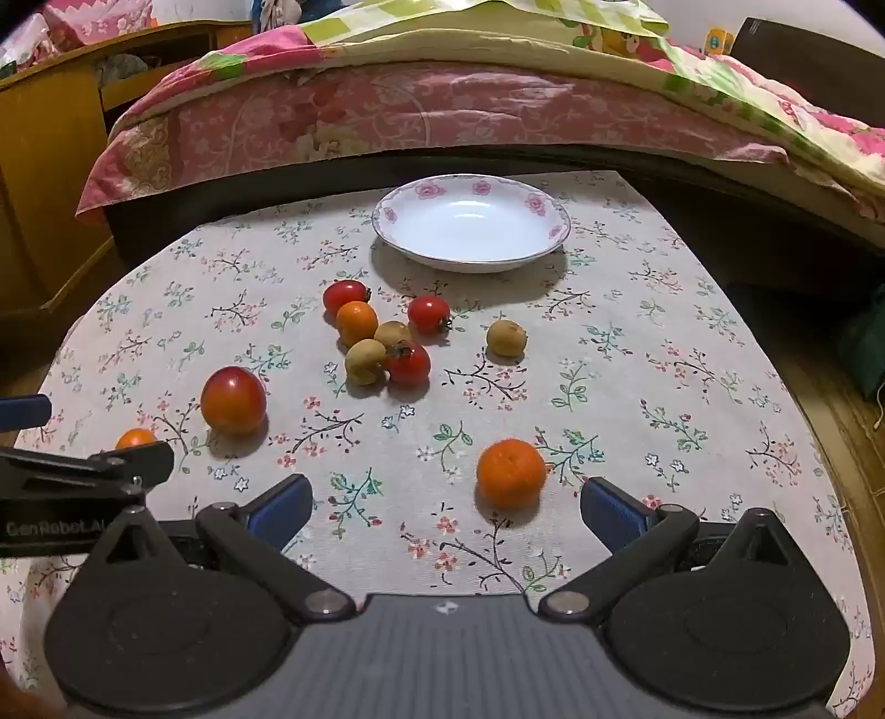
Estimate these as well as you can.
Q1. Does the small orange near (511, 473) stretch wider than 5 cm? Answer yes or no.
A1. no

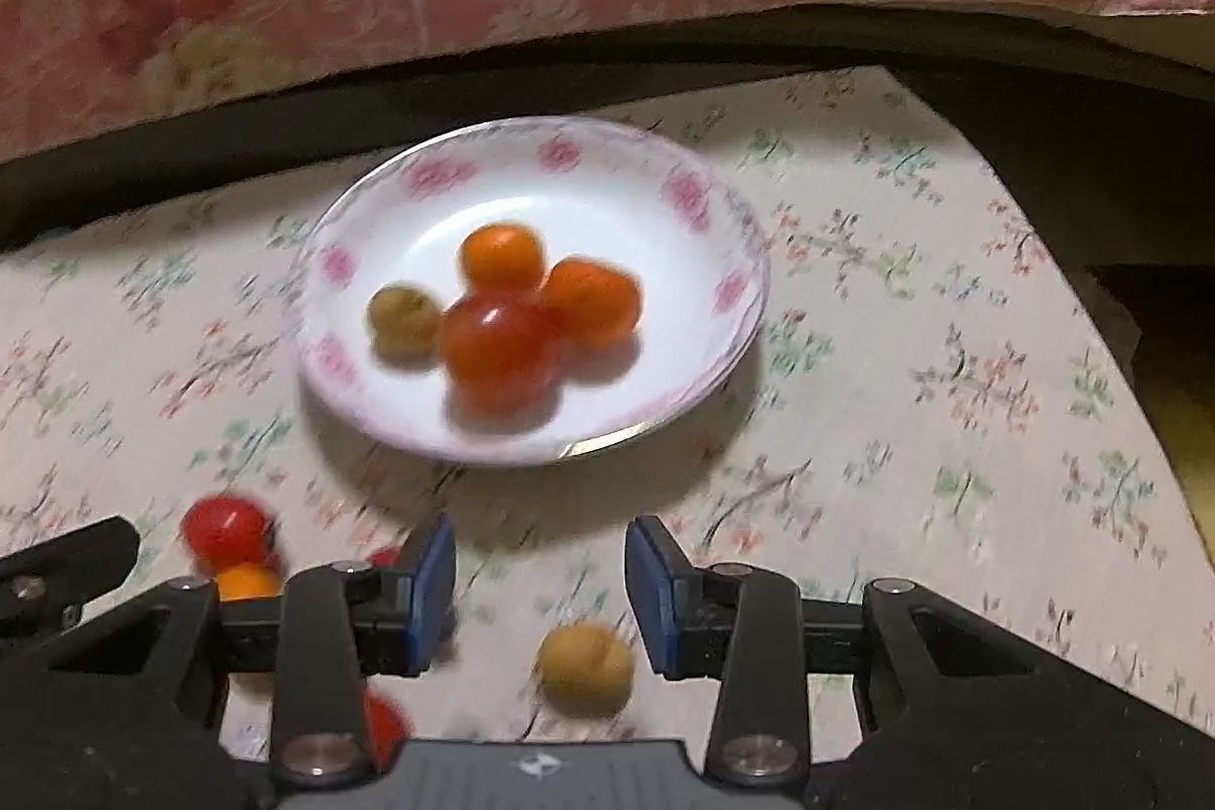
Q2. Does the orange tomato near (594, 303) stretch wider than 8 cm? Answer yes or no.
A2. no

